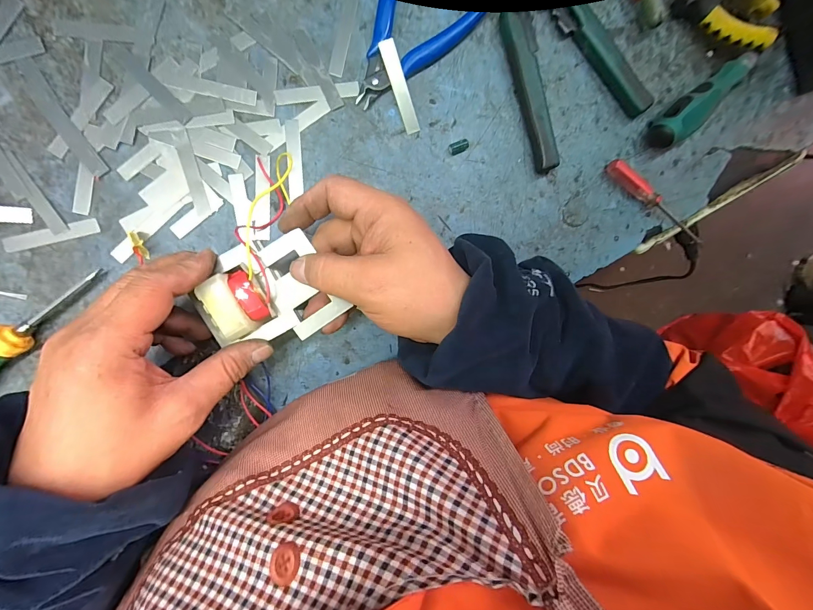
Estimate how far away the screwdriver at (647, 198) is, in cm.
31.5
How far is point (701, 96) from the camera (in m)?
0.290
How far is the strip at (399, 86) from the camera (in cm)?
28.0
